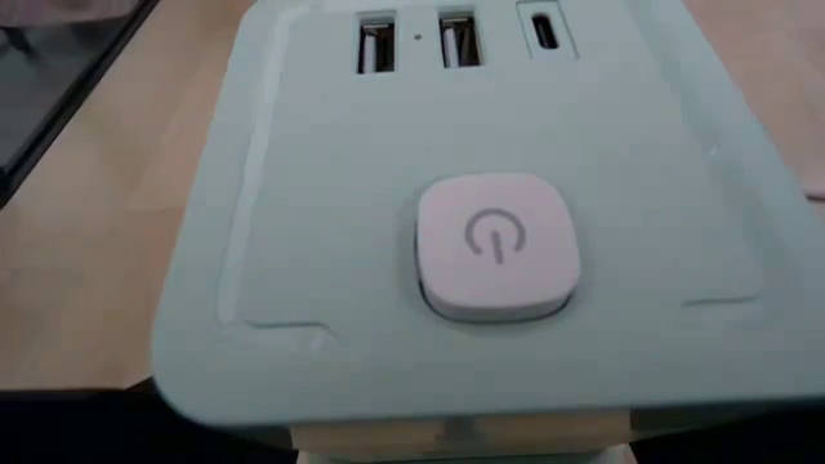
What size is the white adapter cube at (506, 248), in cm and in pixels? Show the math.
Actual size ≈ 2.0 cm
Endpoints: (417, 248), (576, 248)
Apparent size = 576 − 417 = 159 px
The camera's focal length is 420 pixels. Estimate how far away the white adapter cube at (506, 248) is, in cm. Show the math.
Depth = focal length × actual size ÷ apparent size = 420 × 2.0 ÷ 159 = 5.3 cm
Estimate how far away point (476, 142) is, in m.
0.066
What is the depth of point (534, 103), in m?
0.069
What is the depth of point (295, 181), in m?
0.065
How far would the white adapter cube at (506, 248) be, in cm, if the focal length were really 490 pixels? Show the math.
Depth = focal length × actual size ÷ apparent size = 490 × 2.0 ÷ 159 = 6.2 cm
